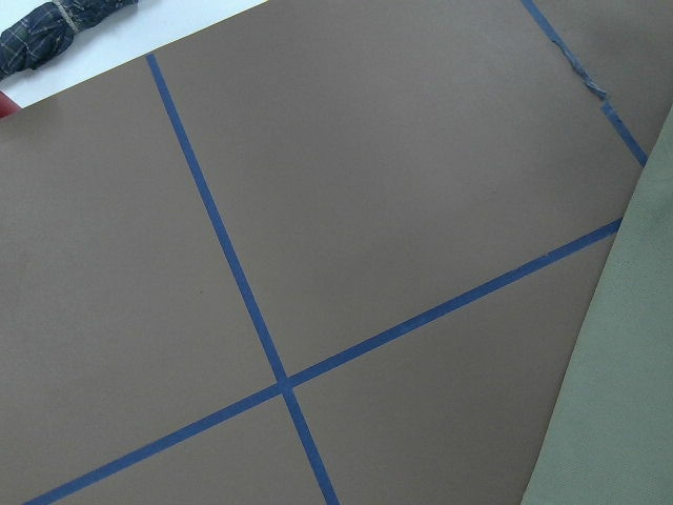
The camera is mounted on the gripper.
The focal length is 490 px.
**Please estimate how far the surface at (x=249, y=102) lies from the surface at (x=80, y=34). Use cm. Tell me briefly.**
Somewhere around 34.4 centimeters.

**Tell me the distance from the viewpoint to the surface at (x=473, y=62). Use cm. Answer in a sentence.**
It's 51.6 centimeters away.

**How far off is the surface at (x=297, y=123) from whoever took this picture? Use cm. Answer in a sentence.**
I'd estimate 51.2 centimeters.

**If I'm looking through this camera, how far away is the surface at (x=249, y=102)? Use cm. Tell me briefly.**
Around 52.4 centimeters.

